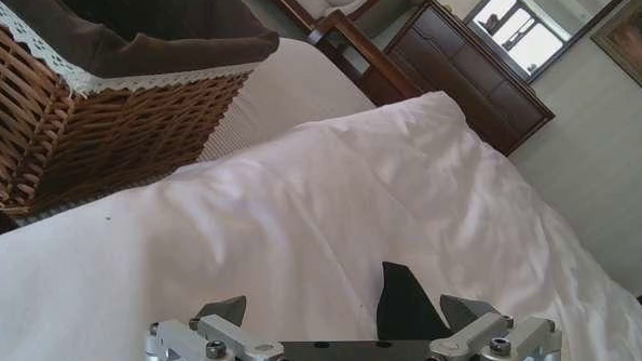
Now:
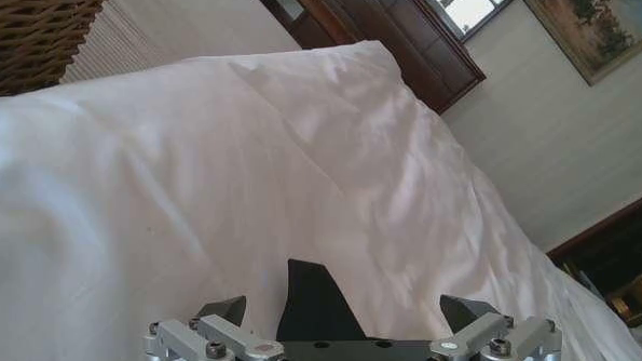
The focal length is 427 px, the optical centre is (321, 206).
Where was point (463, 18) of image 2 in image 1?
[528, 59]
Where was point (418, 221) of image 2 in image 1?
[483, 248]
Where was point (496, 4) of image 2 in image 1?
[564, 42]
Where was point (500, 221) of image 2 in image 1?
[571, 255]
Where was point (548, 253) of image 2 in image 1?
[639, 296]
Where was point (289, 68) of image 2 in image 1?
[370, 126]
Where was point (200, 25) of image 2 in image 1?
[289, 91]
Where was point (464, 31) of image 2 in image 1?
[529, 72]
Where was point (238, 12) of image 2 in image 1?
[317, 76]
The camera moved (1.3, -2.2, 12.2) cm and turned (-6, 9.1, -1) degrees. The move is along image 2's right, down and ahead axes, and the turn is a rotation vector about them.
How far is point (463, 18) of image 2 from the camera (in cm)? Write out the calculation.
Same point in image 1: (528, 59)
Lens distortion: small
Without the rotation = (528, 59) rotated by (6, -9.1, 1) degrees = (459, 21)
Shift in x = 459 - 463 = -4 px, too small to triangulate
Depth: about 303.3 cm
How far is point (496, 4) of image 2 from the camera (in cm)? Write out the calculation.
Same point in image 1: (564, 42)
Lens distortion: small
Without the rotation = (564, 42) rotated by (6, -9.1, 1) degrees = (492, 7)
Shift in x = 492 - 496 = -4 px, too small to triangulate
Depth: about 295.3 cm
